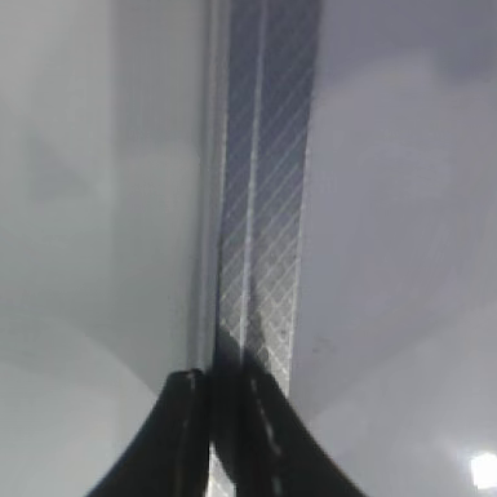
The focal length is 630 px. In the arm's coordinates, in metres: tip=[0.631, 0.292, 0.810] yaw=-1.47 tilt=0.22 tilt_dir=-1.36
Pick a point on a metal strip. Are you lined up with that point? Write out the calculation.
Metal strip: at (270, 39)
Where the gripper would land: (202, 385)
Gap right in the image ≈ 0.012 m
Gap up in the image ≈ 0.071 m
Image right, in the arm's axes = (cos(yaw), sin(yaw)) = (cos(-1.47), sin(-1.47)) = (0.101, -0.995)
Image up, in the arm's axes = (-sin(yaw), cos(yaw)) = (0.995, 0.101)
Move = gap right × image right + gap up × image up = 0.012 × (0.101, -0.995) + 0.071 × (0.995, 0.101) = (0.072, -0.005) m
Goal = tip + move = (0.631, 0.292) + (0.072, -0.005) = (0.703, 0.287) m
Length of the move = √(0.072² + (-0.005)²) = 0.072 m
Lined up (within 0.02 m)? 0.072 ≥ 0.02, so no
